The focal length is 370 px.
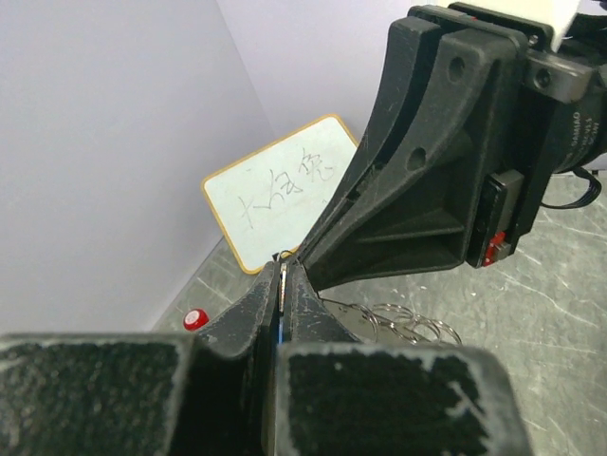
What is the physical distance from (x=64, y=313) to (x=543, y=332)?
0.661 meters

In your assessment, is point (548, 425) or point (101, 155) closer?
point (548, 425)

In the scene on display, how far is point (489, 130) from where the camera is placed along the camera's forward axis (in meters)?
0.131

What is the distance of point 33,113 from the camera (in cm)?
49.9

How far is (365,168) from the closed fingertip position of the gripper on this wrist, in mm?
54

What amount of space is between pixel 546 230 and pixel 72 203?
2.303ft

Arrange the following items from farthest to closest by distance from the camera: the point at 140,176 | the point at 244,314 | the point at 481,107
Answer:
the point at 140,176 > the point at 481,107 > the point at 244,314

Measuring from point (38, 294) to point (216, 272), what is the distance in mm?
289

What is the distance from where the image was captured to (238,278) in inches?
27.08

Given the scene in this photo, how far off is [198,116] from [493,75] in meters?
0.685

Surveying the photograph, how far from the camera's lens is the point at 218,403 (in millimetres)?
53

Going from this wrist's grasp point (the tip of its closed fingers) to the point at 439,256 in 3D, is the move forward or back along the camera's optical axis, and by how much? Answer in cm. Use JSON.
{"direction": "forward", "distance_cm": 2.9}

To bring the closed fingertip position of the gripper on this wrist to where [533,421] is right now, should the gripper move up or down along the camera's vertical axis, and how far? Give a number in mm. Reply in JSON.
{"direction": "down", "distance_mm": 175}

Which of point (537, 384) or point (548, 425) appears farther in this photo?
point (537, 384)

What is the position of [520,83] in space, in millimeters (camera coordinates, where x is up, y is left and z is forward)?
(49, -73, 123)

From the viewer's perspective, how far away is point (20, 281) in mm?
510

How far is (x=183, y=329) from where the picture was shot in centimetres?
64.0

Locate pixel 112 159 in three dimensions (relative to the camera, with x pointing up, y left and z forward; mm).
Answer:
(115, 307, 596)

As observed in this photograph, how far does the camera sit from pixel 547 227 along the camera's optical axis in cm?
53.6

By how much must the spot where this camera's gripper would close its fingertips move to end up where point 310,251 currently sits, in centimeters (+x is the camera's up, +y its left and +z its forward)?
(0.9, -0.2, 2.3)

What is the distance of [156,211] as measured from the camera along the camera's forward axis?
676 mm

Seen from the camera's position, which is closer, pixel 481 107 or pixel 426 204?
pixel 481 107

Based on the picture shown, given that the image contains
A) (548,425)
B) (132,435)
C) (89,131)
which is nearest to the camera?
(132,435)

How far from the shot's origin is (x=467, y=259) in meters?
0.177

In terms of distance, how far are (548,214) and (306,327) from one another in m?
0.596

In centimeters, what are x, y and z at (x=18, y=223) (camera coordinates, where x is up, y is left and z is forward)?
(0.9, 38.6, 49.9)

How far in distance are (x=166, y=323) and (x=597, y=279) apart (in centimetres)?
65.4
